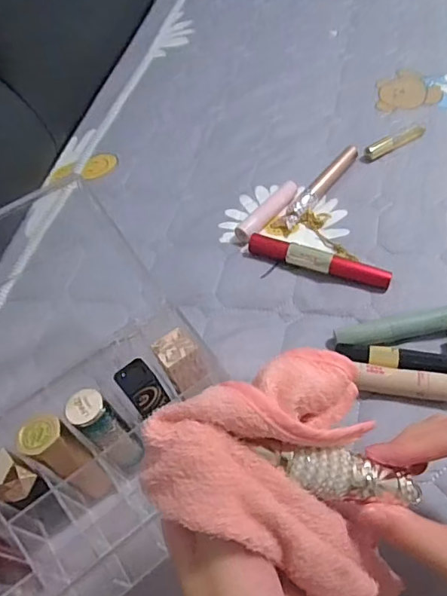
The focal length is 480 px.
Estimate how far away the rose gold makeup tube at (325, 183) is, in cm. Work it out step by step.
Edges: (357, 150), (284, 223)
Physical size ≈ 10.4 cm
Size in the image = √((357 - 284)² + (223 - 150)²) = 103 px
Depth = focal length · physical size / size in the image = 480 · 10.4 / 103 = 48.5 cm
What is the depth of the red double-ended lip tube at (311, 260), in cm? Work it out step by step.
Edges: (247, 242), (391, 281)
Physical size ≈ 13.2 cm
Size in the image = √((391 - 247)² + (281 - 242)²) = 149 px
Depth = focal length · physical size / size in the image = 480 · 13.2 / 149 = 42.5 cm
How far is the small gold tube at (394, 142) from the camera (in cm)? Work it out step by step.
Edges: (362, 158), (424, 127)
Physical size ≈ 7.4 cm
Size in the image = √((424 - 362)² + (158 - 127)²) = 69 px
Depth = focal length · physical size / size in the image = 480 · 7.4 / 69 = 51.5 cm
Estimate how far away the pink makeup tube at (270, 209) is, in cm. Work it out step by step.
Edges: (237, 240), (296, 184)
Physical size ≈ 7.8 cm
Size in the image = √((296 - 237)² + (240 - 184)²) = 81 px
Depth = focal length · physical size / size in the image = 480 · 7.8 / 81 = 46.2 cm
